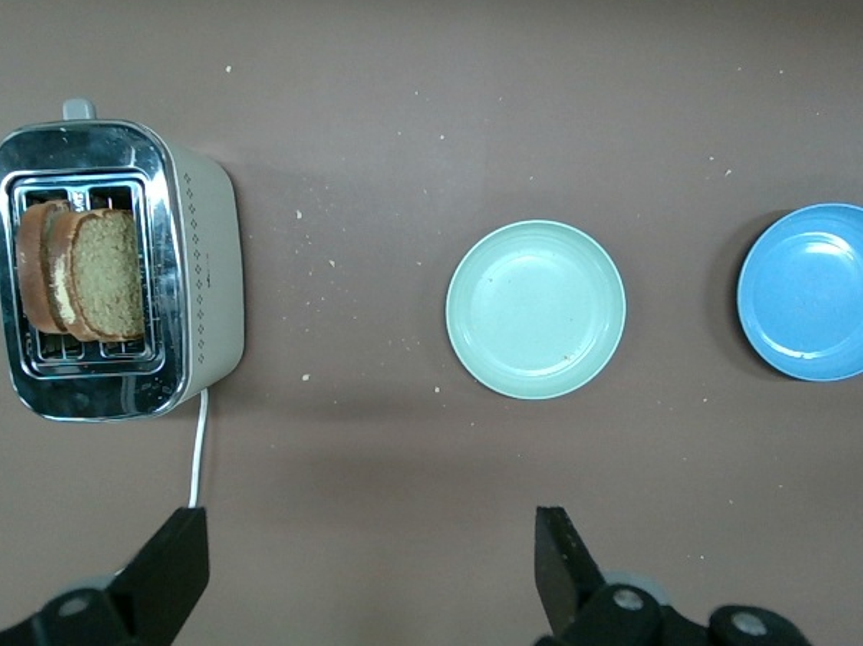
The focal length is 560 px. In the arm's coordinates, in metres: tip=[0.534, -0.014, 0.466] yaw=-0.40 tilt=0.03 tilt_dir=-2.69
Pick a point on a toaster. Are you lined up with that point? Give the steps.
Toaster: at (210, 280)
Going straight down, the gripper lands at: (406, 317)
Gap right in the image ≈ -0.180 m
Gap up in the image ≈ 0.052 m
Image right, in the arm's axes = (cos(yaw), sin(yaw)) = (cos(-0.40), sin(-0.40)) = (0.921, -0.389)
Image up, in the arm's axes = (-sin(yaw), cos(yaw)) = (0.389, 0.921)
Move = gap right · image right + gap up · image up = -0.180 · (0.921, -0.389) + 0.052 · (0.389, 0.921) = (-0.146, 0.118) m
New position = tip + move = (0.534, -0.014) + (-0.146, 0.118) = (0.388, 0.104) m
Distance to move = √((-0.146)² + 0.118²) = 0.188 m
Lined up (within 0.02 m)? 0.188 ≥ 0.02, so no
